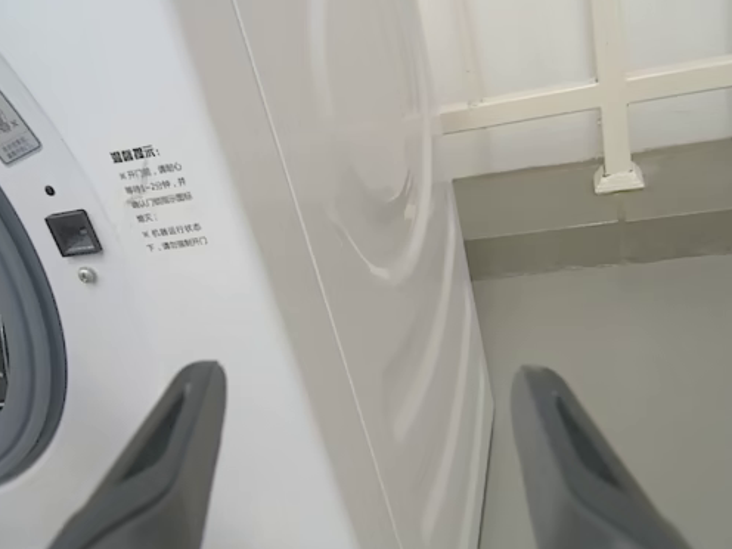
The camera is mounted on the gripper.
point column 673, row 220 depth beyond point column 166, row 295	54 centimetres
point column 416, row 349 depth beyond point column 318, row 436	14 centimetres
point column 648, row 297 depth beyond point column 245, row 446	48 centimetres
depth to point column 58, row 27	22 centimetres
